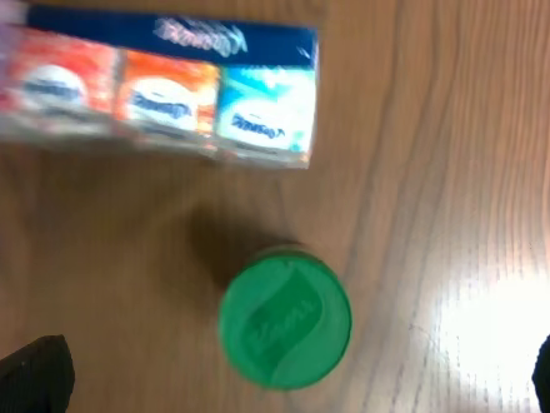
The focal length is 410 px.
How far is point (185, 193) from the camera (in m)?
0.275
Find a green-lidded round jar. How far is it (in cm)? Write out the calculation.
Location: (285, 307)
Opposite edges: (237, 370), (333, 273)
Span in pixels = √((333 - 237)² + (370 - 273)²) = 136 px
Real span ≈ 6.5 cm
Distance = focal length × real span / span in pixels = 410 × 6.5 / 136 = 19.6 cm
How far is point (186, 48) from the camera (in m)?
0.215
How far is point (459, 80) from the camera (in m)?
0.286
